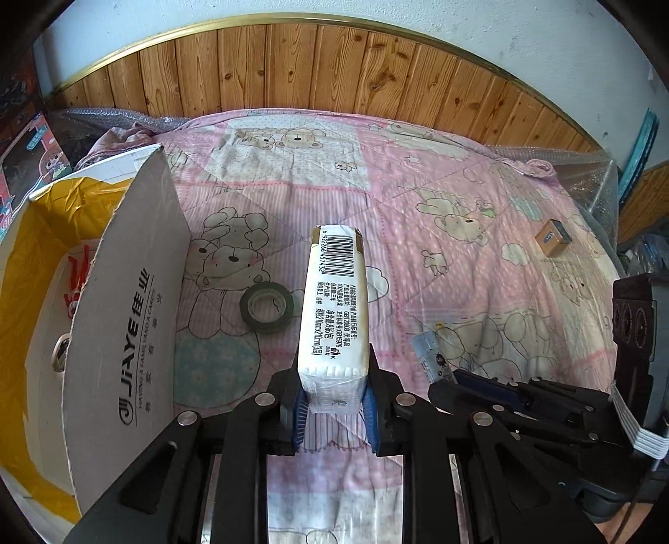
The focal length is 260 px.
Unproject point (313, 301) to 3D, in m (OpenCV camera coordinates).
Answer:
(-0.008, 0.006, 0.094)

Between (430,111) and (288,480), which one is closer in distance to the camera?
(288,480)

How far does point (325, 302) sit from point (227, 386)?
0.15m

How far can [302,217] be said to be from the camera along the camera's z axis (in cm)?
29.0

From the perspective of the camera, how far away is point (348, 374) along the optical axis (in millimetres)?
77

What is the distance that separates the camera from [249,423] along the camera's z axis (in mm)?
66

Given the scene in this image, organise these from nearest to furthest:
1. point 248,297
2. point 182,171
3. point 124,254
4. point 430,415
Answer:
point 430,415 < point 124,254 < point 248,297 < point 182,171

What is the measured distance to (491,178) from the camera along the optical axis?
17.11 inches

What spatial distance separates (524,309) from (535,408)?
0.19m

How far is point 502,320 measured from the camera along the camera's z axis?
0.25 m

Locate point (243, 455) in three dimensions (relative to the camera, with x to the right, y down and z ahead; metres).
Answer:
(-0.023, 0.044, 0.052)

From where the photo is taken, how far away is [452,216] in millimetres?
336

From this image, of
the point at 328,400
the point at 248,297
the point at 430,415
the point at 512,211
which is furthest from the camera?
the point at 512,211

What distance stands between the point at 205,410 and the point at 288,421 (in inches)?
5.78

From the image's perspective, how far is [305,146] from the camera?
0.38 meters

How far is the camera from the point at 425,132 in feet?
1.51

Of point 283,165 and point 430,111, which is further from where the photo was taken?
point 430,111

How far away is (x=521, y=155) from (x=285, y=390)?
74.3 cm

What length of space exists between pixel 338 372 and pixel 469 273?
261mm

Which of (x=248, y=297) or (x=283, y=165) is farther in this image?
(x=283, y=165)

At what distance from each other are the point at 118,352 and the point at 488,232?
1.424 feet

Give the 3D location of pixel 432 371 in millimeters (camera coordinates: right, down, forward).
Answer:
(62, 56, 150)

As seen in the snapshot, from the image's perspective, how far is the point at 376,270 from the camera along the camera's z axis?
26.4cm
